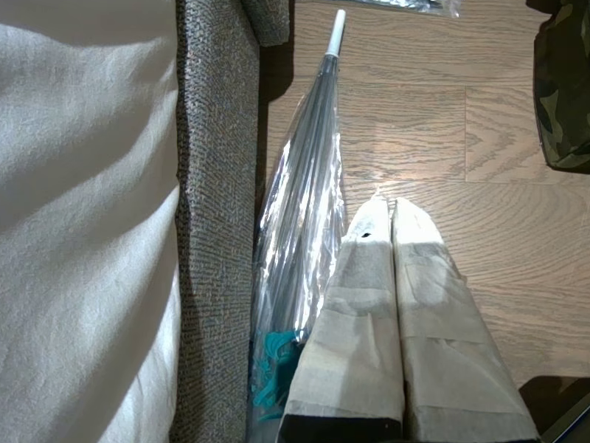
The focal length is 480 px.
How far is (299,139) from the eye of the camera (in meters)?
0.634

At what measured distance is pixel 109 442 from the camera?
224mm

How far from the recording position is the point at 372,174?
0.638 meters

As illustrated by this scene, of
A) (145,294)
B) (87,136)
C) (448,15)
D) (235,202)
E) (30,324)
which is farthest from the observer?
(448,15)

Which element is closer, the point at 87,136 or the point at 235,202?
the point at 87,136

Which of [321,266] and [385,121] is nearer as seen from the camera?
[321,266]

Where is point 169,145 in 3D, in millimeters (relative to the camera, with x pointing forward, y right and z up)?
(303, -77, 46)

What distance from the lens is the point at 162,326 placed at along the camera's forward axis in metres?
0.280

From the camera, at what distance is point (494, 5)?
64.5 centimetres

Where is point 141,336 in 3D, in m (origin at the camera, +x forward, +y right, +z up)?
(0.255, -0.080, -0.060)

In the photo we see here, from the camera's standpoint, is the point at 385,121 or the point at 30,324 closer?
the point at 30,324

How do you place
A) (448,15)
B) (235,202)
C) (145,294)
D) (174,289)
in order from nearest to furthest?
1. (145,294)
2. (174,289)
3. (235,202)
4. (448,15)

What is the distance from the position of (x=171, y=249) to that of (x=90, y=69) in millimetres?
116

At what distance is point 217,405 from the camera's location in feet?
1.282

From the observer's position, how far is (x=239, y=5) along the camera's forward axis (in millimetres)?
446

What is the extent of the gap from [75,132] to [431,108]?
1.732 feet

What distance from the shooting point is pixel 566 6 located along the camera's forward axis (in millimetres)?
548

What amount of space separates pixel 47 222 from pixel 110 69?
0.081 m

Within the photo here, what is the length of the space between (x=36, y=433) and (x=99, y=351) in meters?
0.043

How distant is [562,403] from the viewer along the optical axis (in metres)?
0.571

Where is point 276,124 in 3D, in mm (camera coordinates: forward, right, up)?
(659, -25, 130)

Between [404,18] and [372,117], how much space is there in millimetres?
147

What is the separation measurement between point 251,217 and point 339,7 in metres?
0.351
